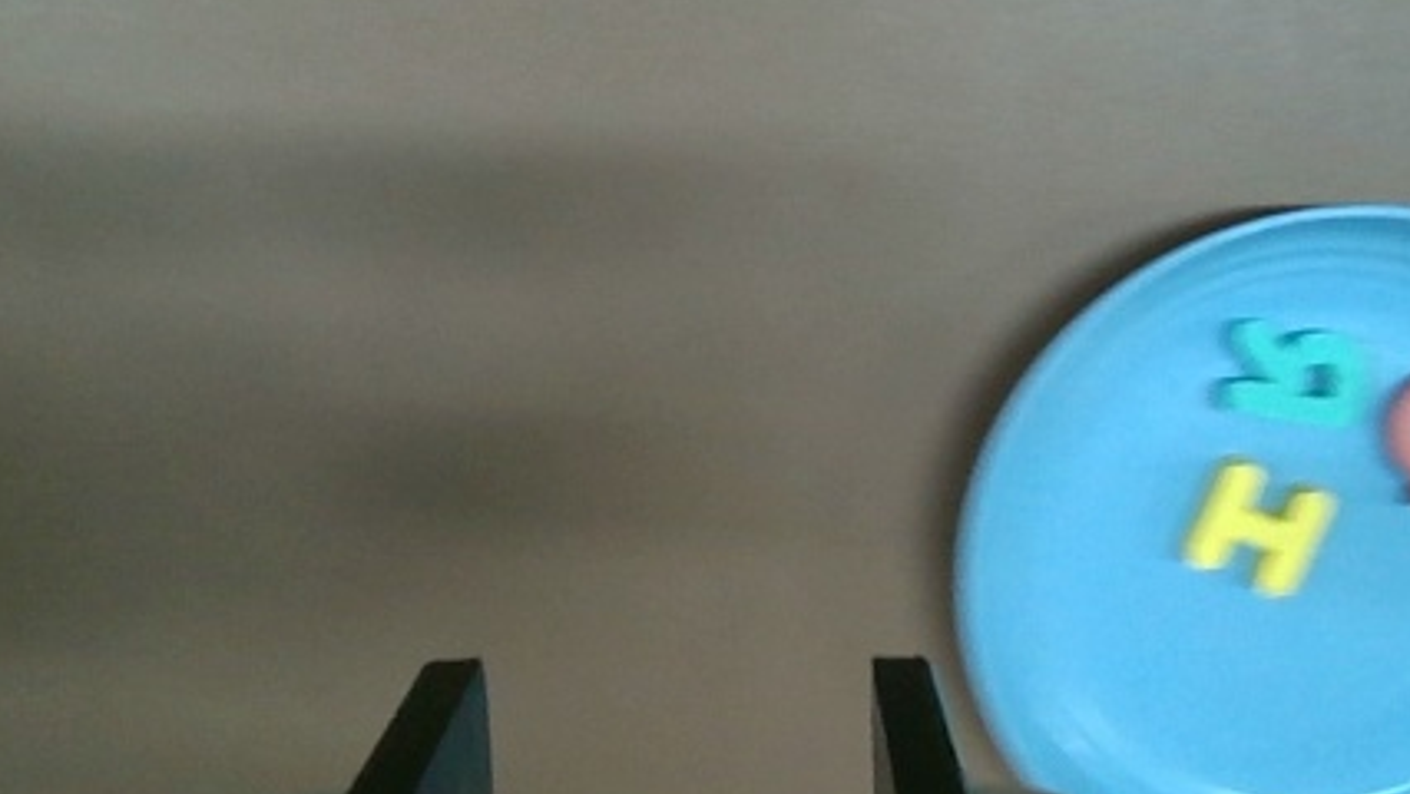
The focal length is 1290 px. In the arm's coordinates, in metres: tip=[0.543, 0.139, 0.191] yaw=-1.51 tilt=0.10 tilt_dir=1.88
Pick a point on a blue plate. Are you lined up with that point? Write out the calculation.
Blue plate: at (1355, 530)
Where the gripper would land: (784, 362)
Gap right in the image ≈ 0.156 m
Gap up in the image ≈ -0.046 m
Image right, in the arm's axes = (cos(yaw), sin(yaw)) = (cos(-1.51), sin(-1.51)) = (0.061, -0.998)
Image up, in the arm's axes = (-sin(yaw), cos(yaw)) = (0.998, 0.061)
Move = gap right · image right + gap up · image up = 0.156 · (0.061, -0.998) + (-0.046) · (0.998, 0.061) = (-0.036, -0.158) m
Target = tip + move = (0.543, 0.139) + (-0.036, -0.158) = (0.507, -0.019) m
Length of the move = √((-0.036)² + (-0.158)²) = 0.162 m
Lined up (within 0.02 m)? 0.162 ≥ 0.02, so no
